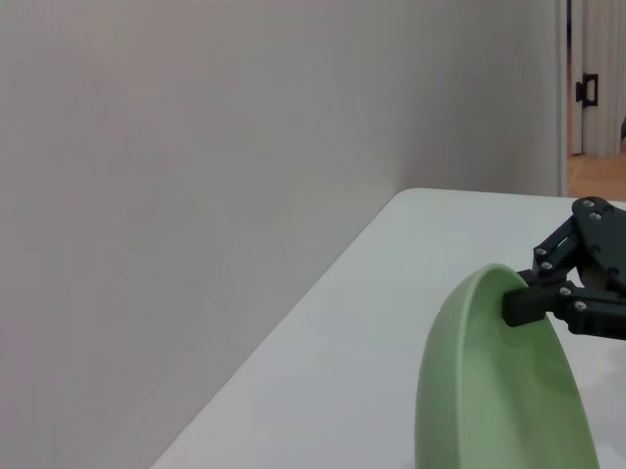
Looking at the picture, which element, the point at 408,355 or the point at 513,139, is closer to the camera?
the point at 408,355

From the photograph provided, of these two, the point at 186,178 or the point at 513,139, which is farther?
the point at 513,139

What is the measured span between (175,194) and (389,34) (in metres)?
0.370

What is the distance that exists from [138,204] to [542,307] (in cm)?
26.9

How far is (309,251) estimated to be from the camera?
0.602 meters

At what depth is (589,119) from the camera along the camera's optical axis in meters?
2.242

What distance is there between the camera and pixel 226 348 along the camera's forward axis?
51.4 cm

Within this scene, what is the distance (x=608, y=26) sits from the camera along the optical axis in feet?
6.727

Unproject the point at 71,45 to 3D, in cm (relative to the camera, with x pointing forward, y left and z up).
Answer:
(36.3, 14.1, 11.6)

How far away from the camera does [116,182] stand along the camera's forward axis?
40.1 cm

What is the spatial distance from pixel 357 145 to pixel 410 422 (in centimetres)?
32.3

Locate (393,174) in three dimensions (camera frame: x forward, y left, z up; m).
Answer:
(0.739, -0.108, 0.078)

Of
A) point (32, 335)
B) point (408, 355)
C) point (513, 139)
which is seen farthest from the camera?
point (513, 139)

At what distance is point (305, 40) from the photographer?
557 mm

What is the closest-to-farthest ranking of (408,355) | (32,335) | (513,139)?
(32,335)
(408,355)
(513,139)

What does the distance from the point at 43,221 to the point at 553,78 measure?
1236mm

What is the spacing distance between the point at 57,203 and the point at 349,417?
26.0 centimetres

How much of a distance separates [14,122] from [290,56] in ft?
0.884

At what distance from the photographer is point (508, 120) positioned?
3.586ft

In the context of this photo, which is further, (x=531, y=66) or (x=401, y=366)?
(x=531, y=66)

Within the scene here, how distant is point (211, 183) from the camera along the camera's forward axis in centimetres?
47.5

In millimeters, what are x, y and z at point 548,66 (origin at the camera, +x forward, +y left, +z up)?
(1279, -513, 363)

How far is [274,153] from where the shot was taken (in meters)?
0.537
